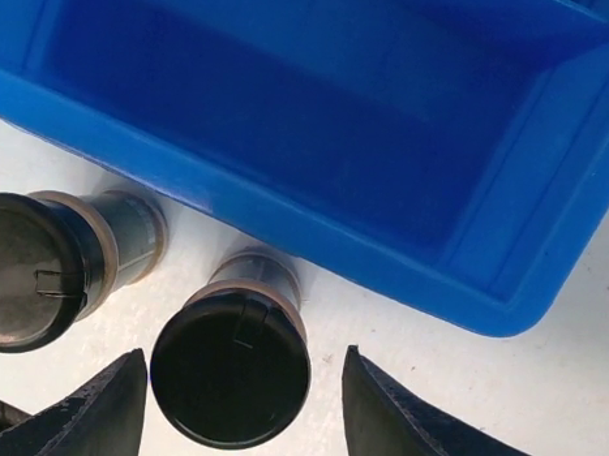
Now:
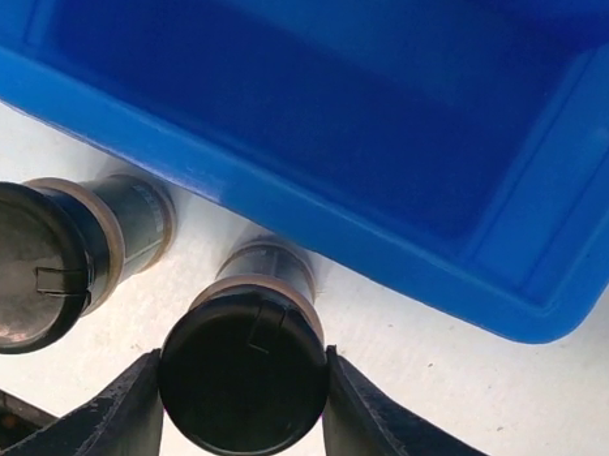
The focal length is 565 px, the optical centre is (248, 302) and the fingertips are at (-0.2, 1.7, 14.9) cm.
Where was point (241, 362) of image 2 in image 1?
[227, 356]
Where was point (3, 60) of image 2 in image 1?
[5, 83]
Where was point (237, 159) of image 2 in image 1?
[226, 172]
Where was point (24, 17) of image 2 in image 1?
[23, 44]
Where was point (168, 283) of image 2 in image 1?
[161, 293]
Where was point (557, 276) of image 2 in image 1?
[520, 274]
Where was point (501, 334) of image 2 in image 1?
[471, 329]
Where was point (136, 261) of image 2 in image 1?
[129, 270]
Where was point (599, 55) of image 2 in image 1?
[557, 72]
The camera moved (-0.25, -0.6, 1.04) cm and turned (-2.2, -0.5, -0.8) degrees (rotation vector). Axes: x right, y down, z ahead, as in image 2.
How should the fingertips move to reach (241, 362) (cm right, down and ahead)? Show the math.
Match in image 1: (227, 356)
Lens distortion: small
With the camera's turn undone = (227, 356) rotated by (2.2, 0.5, 0.8) degrees = (231, 334)
Parallax in y = 334 - 362 = -28 px
Pixels from centre = 334 - 302 = 32 px
Depth = (focal length * move down - pixels from centre * move ahead) / parallax = (565 * (-0.6) - 32 * 1.04) / (-28) = (-339 - 33.28) / (-28) = -372.28 / (-28) = 13.3 cm
Right of the camera = (x - centre x) * depth / focal length = (241 - 248) * 13.3 / 565 = -0.2 cm
Down from the camera = (y - centre y) * depth / focal length = (362 - 302) * 13.3 / 565 = 1.4 cm
From the fingertips = (right, down, depth) - fingertips = (-0.2, 1.4, 13.3) - (-0.2, 1.7, 14.9) = (0.0, -0.3, -1.6) cm
Between the fingers? maybe
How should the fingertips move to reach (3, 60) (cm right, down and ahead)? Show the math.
Match in image 1: (5, 83)
Lens distortion: small
With the camera's turn undone = (5, 83) rotated by (2.2, 0.5, 0.8) degrees = (10, 55)
Parallax in x = 10 - 3 = 7 px, too small to triangulate
Estimated depth: about 13.8 cm
Right of the camera = (x - centre x) * depth / focal length = (3 - 248) * 13.8 / 565 = -6.0 cm
Down from the camera = (y - centre y) * depth / focal length = (60 - 302) * 13.8 / 565 = -5.9 cm
From the fingertips = (right, down, depth) - fingertips = (-6.0, -5.9, 13.8) - (-0.2, 1.7, 14.9) = (-5.8, -7.6, -1.1) cm
Between the fingers? no
